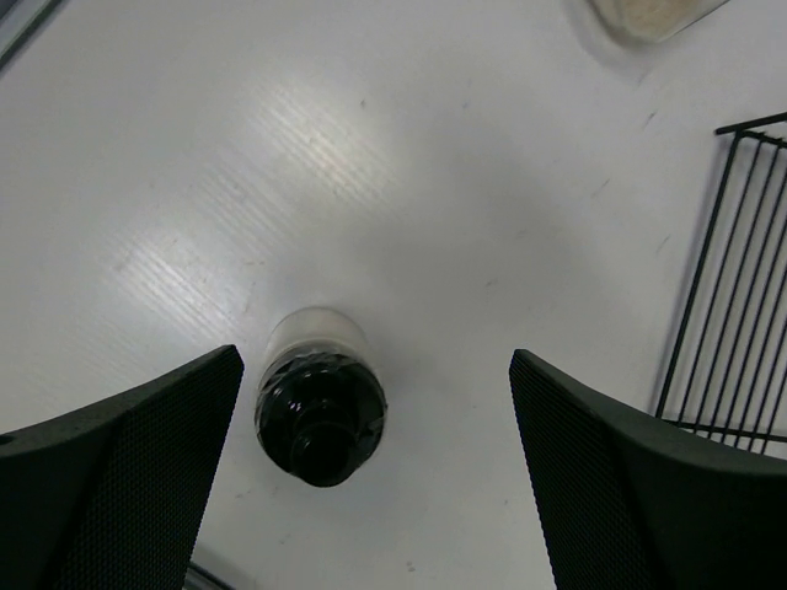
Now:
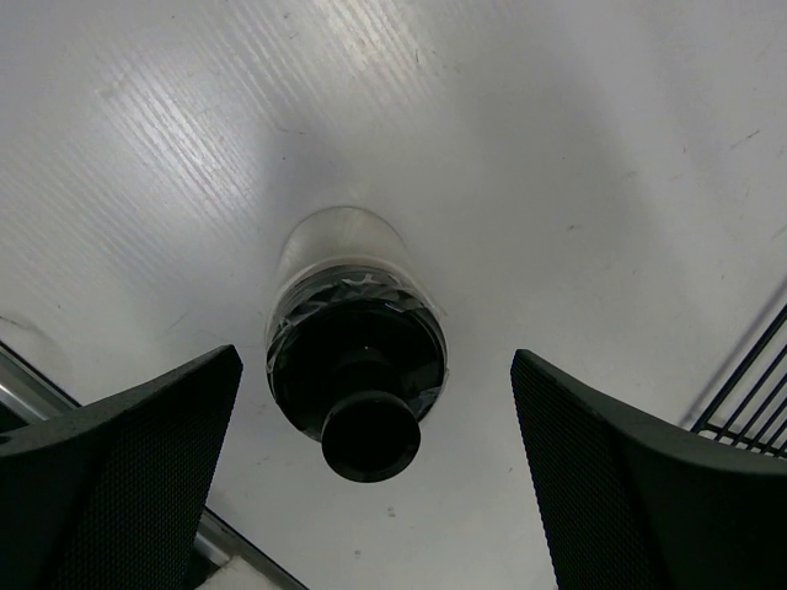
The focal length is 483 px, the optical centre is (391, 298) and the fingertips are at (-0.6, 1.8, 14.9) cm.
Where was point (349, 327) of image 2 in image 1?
[305, 386]
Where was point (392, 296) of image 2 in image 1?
[332, 359]
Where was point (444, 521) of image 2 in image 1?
[461, 567]
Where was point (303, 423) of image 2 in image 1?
[289, 467]
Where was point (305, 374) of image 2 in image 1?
[281, 427]
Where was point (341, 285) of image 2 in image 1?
[295, 359]
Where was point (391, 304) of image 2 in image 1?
[332, 364]
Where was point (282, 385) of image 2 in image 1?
[272, 447]
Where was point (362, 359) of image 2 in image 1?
[319, 406]
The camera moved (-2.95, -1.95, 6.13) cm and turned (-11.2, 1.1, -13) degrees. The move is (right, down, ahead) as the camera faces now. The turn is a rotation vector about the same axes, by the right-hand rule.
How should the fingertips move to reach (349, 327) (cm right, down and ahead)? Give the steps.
Match in image 1: (305, 386)
Lens distortion: small
Corrected for the turn = (305, 386) rotated by (11.2, -1.1, 13) degrees = (290, 269)
Disparity in x = 290 - 349 = -59 px
Pixels from centre = 290 - 391 = -101 px
Depth = (focal length * move right - pixels from centre * move ahead) / disparity = (483 * (-2.95) - (-101) * 6.13) / (-59) = (-1424.85 - (-619.13)) / (-59) = -805.72 / (-59) = 13.7 cm
Right of the camera = (x - centre x) * depth / focal length = (349 - 391) * 13.7 / 483 = -1.2 cm
Down from the camera = (y - centre y) * depth / focal length = (327 - 298) * 13.7 / 483 = 0.8 cm
Offset = (right, down, depth) - fingertips = (-1.2, 0.8, 13.7) - (-0.6, 1.8, 14.9) = (-0.6, -1.0, -1.2) cm
Would the fingertips close on that exact spot? maybe
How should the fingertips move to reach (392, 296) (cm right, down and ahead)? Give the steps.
Match in image 1: (332, 359)
Lens distortion: small
Corrected for the turn = (332, 359) rotated by (11.2, -1.1, 13) degrees = (321, 249)
Disparity in x = 321 - 392 = -71 px
Pixels from centre = 321 - 391 = -70 px
Depth = (focal length * move right - pixels from centre * move ahead) / disparity = (483 * (-2.95) - (-70) * 6.13) / (-71) = (-1424.85 - (-429.1)) / (-71) = -995.75 / (-71) = 14.0 cm
Right of the camera = (x - centre x) * depth / focal length = (392 - 391) * 14.0 / 483 = 0.0 cm
Down from the camera = (y - centre y) * depth / focal length = (296 - 298) * 14.0 / 483 = -0.1 cm
Offset = (right, down, depth) - fingertips = (0.0, -0.1, 14.0) - (-0.6, 1.8, 14.9) = (0.6, -1.9, -0.9) cm
Would the fingertips close on that exact spot? no
